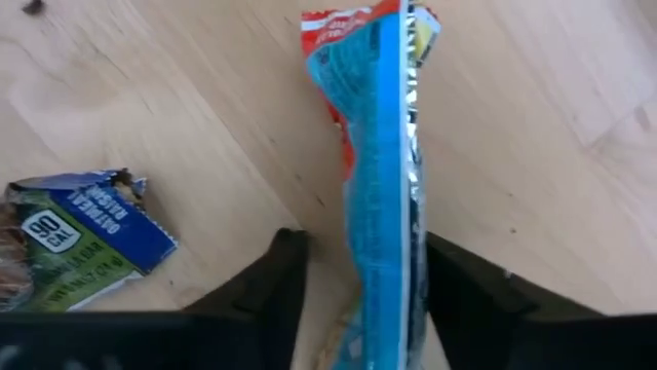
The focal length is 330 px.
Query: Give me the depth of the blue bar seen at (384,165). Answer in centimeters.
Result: about 6.3 cm
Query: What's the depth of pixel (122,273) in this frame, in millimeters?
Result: about 88 mm
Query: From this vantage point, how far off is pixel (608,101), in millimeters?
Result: about 99 mm
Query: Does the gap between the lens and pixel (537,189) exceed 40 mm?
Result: yes
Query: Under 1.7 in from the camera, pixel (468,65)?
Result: no
